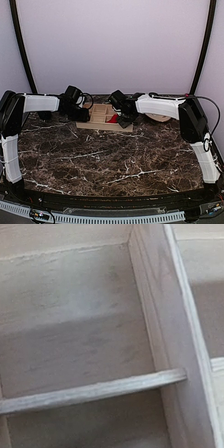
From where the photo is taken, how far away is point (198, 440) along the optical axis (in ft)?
0.344

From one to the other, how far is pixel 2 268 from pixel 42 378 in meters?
0.058

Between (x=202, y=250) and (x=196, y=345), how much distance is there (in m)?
0.082

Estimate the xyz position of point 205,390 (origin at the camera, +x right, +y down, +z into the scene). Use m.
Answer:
(0.030, 0.017, 0.096)

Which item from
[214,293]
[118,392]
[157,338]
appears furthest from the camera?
[214,293]

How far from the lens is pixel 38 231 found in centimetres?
13.3

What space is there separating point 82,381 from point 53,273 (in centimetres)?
5.4

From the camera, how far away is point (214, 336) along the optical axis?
150mm

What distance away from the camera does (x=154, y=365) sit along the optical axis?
144 mm

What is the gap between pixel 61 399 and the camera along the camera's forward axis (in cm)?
9.9

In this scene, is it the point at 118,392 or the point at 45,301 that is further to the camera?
the point at 45,301

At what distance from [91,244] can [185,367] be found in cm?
8.2

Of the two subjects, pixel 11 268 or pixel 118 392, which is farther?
pixel 11 268

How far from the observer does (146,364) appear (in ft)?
0.473

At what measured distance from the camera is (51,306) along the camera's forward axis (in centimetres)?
14.6

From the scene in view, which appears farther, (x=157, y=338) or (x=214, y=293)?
(x=214, y=293)

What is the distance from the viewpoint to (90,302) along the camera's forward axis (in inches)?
5.83

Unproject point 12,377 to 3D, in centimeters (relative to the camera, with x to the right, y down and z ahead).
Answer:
(-4.5, 1.8, 13.7)

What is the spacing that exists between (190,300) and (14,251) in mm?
89

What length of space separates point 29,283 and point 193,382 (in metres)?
0.090

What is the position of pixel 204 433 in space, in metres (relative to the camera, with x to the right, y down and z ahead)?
(0.031, 0.032, 0.099)

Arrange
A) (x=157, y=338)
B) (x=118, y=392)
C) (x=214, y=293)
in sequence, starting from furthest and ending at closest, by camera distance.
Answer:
(x=214, y=293), (x=157, y=338), (x=118, y=392)

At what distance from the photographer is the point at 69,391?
0.100 m
